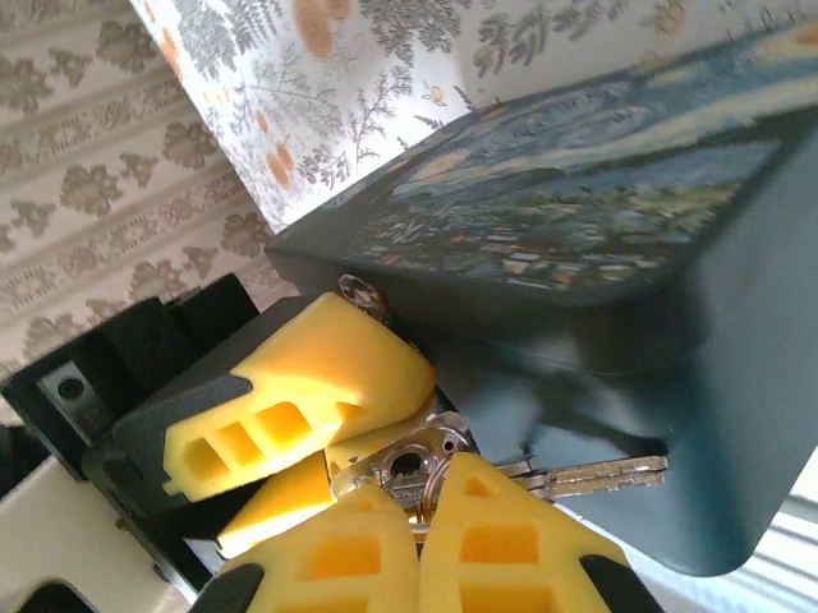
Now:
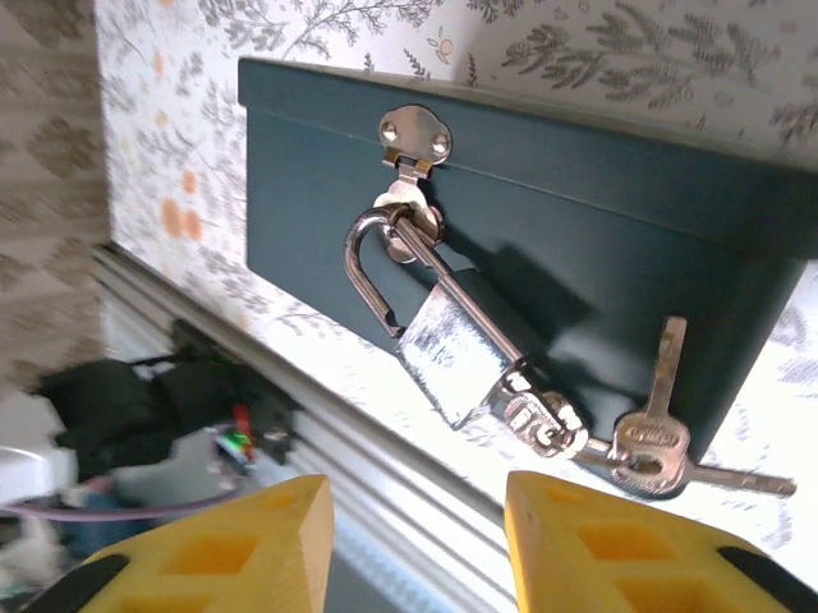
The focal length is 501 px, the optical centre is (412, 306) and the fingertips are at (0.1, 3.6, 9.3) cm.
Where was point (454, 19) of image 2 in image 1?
[428, 68]
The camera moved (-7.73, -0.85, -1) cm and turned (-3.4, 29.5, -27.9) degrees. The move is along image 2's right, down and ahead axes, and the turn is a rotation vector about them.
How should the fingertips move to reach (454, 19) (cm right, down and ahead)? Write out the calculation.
Same point in image 1: (428, 68)
Lens distortion: small
Corrected for the turn = (428, 68) rotated by (3.4, -29.5, 27.9) degrees = (295, -11)
Parallax in x = 295 - 454 = -159 px
Pixels from centre = 295 - 412 = -117 px
Depth = (focal length * move right - pixels from centre * move ahead) / parallax = (501 * (-7.73) - (-117) * (-1)) / (-159) = (-3872.73 - 117) / (-159) = -3989.73 / (-159) = 25.1 cm
Right of the camera = (x - centre x) * depth / focal length = (454 - 412) * 25.1 / 501 = 2.1 cm
Down from the camera = (y - centre y) * depth / focal length = (19 - 306) * 25.1 / 501 = -14.4 cm
From the fingertips = (right, down, depth) - fingertips = (2.1, -14.4, 25.1) - (0.1, 3.6, 9.3) = (2.0, -18.0, 15.8) cm
If I closed now, would that point be between the fingertips? no
